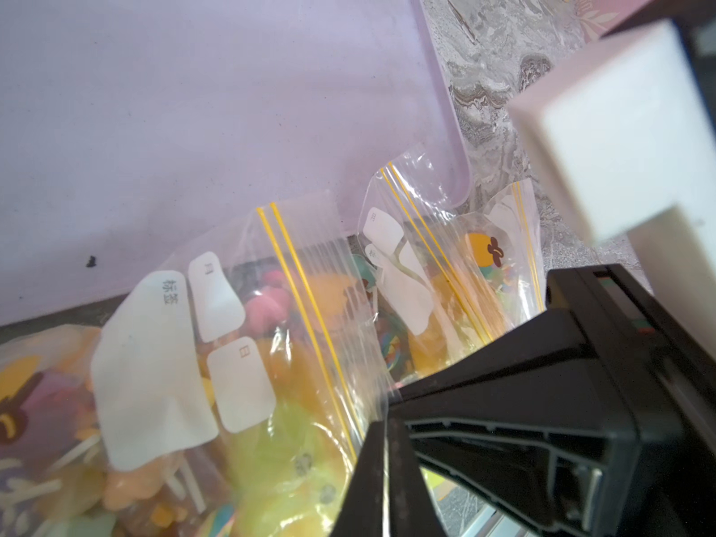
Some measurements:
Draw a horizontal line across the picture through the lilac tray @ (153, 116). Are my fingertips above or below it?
below
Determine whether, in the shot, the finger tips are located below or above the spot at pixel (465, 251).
below
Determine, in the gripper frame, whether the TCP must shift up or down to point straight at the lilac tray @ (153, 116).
up
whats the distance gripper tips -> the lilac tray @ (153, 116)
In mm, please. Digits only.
183
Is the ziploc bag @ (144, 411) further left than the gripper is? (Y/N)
Y
